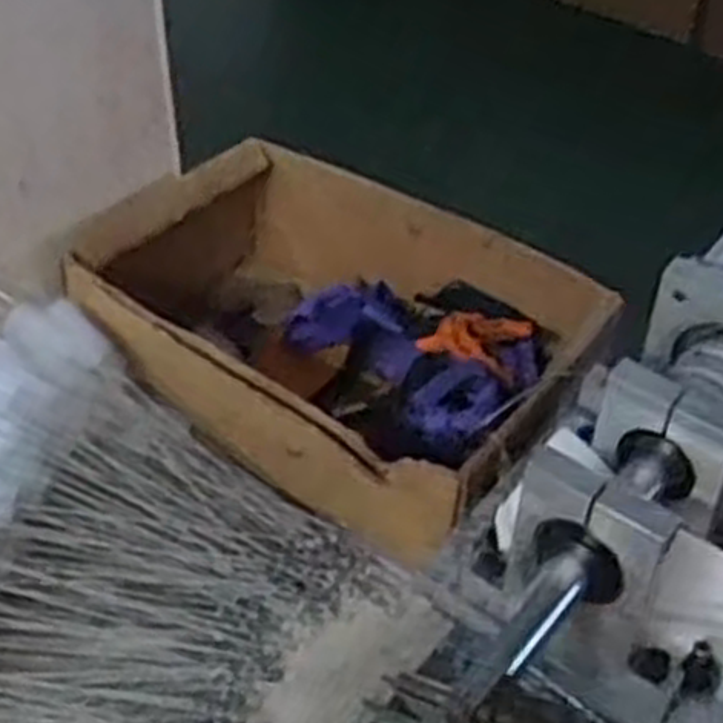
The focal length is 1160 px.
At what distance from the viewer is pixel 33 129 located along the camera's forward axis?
2.118 feet

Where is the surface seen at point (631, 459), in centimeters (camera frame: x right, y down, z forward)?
(12.1, 4.4, 51.7)

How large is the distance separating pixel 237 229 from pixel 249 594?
27.7 centimetres

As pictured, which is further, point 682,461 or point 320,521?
point 320,521

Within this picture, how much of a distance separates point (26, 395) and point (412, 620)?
0.230m

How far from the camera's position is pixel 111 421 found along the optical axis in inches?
24.46

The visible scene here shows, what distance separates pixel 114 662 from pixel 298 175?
1.191 ft

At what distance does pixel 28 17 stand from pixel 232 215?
202mm

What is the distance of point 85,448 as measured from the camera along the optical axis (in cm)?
60.0

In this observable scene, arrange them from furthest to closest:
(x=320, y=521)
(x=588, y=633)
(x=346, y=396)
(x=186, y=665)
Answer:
(x=346, y=396) > (x=320, y=521) > (x=186, y=665) > (x=588, y=633)

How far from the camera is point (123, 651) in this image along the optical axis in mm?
553

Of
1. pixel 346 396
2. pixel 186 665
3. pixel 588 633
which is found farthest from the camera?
pixel 346 396

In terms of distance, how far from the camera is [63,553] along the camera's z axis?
563 mm

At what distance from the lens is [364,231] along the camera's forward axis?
77.6 centimetres

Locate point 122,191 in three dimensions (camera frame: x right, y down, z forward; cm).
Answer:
(-14.7, -10.5, 70.8)

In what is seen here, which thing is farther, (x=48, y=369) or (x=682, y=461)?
(x=48, y=369)

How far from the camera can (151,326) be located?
63.6cm

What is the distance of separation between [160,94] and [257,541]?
28.5 cm

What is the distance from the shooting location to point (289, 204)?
0.803 m

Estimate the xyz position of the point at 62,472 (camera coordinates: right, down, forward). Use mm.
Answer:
(-150, 55, 584)

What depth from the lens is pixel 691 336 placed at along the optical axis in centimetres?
55.2

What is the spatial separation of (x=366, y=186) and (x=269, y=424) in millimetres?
206
